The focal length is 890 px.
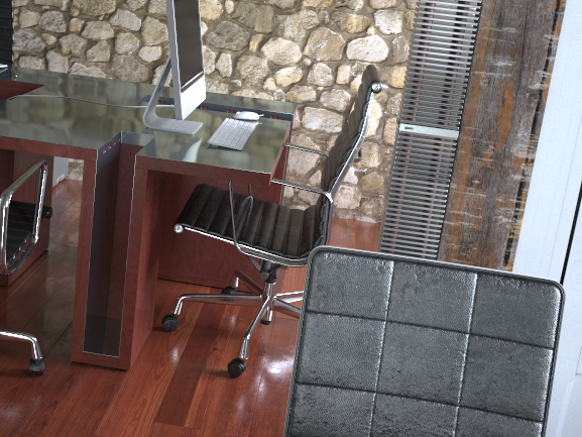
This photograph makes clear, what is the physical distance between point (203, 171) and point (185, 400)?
28.4 inches

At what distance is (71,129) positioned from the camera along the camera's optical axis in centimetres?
293

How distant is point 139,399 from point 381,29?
257cm

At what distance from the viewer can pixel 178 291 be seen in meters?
3.64

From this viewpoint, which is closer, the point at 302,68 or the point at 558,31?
the point at 558,31

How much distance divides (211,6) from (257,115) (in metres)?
1.41

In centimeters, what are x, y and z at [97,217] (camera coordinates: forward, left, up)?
(285, 62, 0)

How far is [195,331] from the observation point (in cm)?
330

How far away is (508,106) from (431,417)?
0.61m

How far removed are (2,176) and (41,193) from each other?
66cm

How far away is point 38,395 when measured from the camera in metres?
2.72

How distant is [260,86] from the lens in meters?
4.75

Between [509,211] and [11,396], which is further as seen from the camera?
[11,396]

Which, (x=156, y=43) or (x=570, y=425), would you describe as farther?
(x=156, y=43)

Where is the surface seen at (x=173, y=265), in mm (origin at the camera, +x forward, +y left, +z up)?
(3707, 487, -197)

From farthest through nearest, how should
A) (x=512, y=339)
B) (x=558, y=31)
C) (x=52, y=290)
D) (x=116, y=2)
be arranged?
1. (x=116, y=2)
2. (x=52, y=290)
3. (x=558, y=31)
4. (x=512, y=339)

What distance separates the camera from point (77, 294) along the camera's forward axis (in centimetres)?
287

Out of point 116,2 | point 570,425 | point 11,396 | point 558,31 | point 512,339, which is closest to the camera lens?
point 512,339

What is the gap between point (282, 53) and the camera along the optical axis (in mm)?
4686

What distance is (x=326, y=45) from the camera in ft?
15.3

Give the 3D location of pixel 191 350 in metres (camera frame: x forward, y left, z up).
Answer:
(3.15, 0.35, -0.46)

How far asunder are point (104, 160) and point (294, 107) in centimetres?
122

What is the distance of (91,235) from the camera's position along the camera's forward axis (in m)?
2.81
